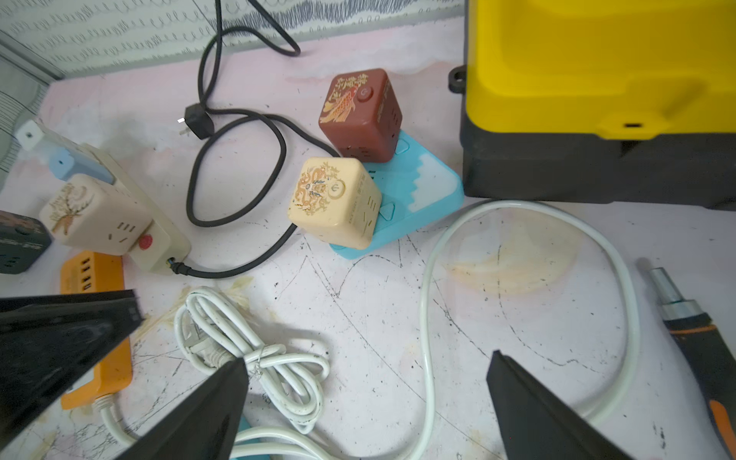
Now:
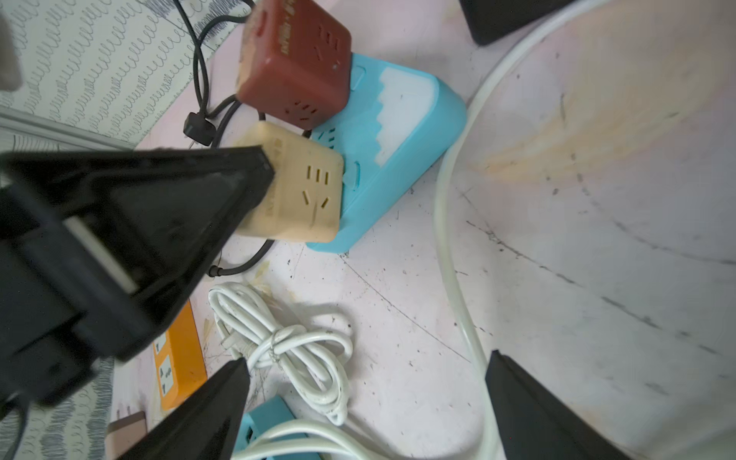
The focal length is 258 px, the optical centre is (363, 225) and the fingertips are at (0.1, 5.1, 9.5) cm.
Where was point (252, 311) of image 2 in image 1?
[238, 323]
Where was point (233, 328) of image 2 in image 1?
[207, 334]
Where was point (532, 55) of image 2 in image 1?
[489, 214]
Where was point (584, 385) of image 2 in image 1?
[479, 416]
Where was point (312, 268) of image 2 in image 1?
[300, 297]
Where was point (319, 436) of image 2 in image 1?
[286, 441]
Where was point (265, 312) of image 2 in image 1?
[246, 326]
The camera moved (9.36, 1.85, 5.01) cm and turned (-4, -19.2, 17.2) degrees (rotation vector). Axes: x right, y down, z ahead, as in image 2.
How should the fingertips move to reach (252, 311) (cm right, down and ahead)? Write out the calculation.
Match in image 1: (238, 323)
Lens distortion: small
Without the rotation = (238, 323) rotated by (4, 19.2, -17.2) degrees = (361, 313)
Disparity in x = 361 - 252 = 109 px
Pixels from centre = 361 - 363 = -2 px
Depth = (focal length × move right - pixels from centre × move ahead) / disparity = (258 × 9.36 - (-2) × 5.01) / 109 = (2414.88 - (-10.02)) / 109 = 2424.9 / 109 = 22.2 cm
Right of the camera ≈ -9.6 cm
Down from the camera ≈ 7.0 cm
Offset = (right, down, depth) - fingertips = (-9.6, 7.0, 22.2) - (0.1, 5.1, 9.5) = (-9.7, 1.9, 12.7) cm
Between the fingers? no
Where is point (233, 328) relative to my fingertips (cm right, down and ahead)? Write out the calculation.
Match in image 1: (207, 334)
Lens distortion: small
Without the rotation = (207, 334) rotated by (4, 19.2, -17.2) degrees = (340, 327)
Disparity in x = 340 - 233 = 107 px
Pixels from centre = 340 - 363 = -23 px
Depth = (focal length × move right - pixels from centre × move ahead) / disparity = (258 × 9.36 - (-23) × 5.01) / 107 = (2414.88 - (-115.23)) / 107 = 2530.11 / 107 = 23.6 cm
Right of the camera ≈ -11.9 cm
Down from the camera ≈ 8.8 cm
Offset = (right, down, depth) - fingertips = (-11.9, 8.8, 23.6) - (0.1, 5.1, 9.5) = (-12.0, 3.7, 14.1) cm
Between the fingers? no
